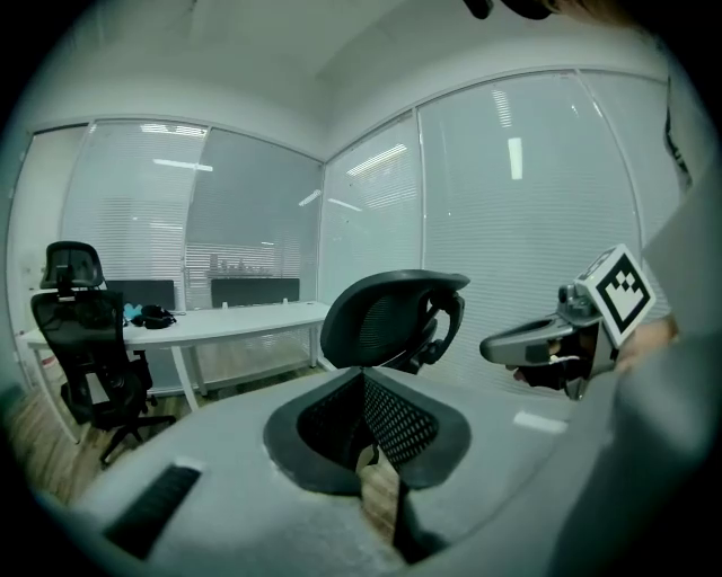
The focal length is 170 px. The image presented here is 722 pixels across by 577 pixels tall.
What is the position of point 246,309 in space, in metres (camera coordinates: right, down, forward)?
(-0.969, 0.209, 1.267)

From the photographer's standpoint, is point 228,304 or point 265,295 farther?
point 265,295

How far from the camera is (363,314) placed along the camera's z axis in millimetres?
224

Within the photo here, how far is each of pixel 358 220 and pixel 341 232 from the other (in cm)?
23.1

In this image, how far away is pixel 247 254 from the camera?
133.3 centimetres

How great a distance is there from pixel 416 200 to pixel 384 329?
105.1 centimetres

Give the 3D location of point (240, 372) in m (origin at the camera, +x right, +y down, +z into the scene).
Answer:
(-1.213, 0.885, 1.387)

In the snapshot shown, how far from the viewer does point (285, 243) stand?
1583 mm

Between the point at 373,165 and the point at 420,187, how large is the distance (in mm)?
534

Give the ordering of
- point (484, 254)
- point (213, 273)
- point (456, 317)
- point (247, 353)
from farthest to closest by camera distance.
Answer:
point (247, 353) → point (213, 273) → point (484, 254) → point (456, 317)

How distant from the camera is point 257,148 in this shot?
1235 millimetres

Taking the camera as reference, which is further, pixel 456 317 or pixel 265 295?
pixel 265 295

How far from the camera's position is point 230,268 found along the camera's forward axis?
124.1 cm

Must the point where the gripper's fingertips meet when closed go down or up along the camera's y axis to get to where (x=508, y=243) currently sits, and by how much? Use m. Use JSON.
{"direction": "up", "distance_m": 0.259}

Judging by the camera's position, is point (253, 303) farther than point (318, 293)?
No

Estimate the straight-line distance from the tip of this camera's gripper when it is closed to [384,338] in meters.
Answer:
0.157

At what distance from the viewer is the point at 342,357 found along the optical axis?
22.0 centimetres

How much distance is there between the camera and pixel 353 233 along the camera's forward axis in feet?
4.711

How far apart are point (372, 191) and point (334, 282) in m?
0.891

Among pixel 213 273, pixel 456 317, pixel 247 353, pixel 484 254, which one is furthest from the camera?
pixel 247 353

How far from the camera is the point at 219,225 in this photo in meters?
1.138

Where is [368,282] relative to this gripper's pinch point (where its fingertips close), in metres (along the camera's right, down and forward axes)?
(0.000, -0.056, 0.091)

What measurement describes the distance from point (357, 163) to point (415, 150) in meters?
0.614

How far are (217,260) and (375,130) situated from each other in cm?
180.2

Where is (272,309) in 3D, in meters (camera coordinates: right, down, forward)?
(-0.769, 0.214, 1.361)

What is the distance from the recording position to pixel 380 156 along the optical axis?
1.218 m

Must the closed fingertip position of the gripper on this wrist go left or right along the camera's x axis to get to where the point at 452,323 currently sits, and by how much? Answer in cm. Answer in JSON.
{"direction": "right", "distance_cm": 13.9}
